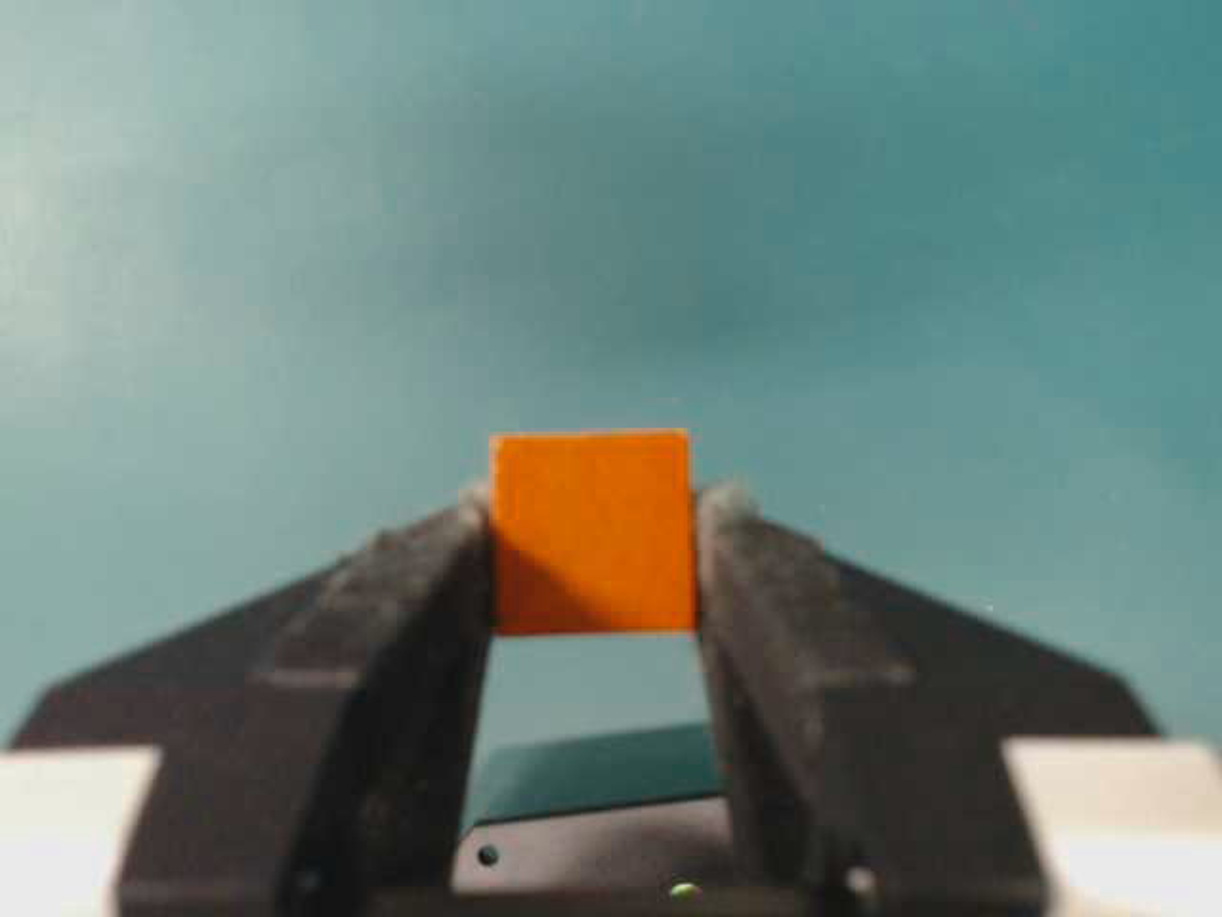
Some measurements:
How wide is the block, so I know how far to open the claw in mm?
24
How far apart are the block at (594, 533) and the tabletop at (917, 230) in real space, point to point in mm?
205
Say which is more distant from the camera: the tabletop or the block.
tabletop
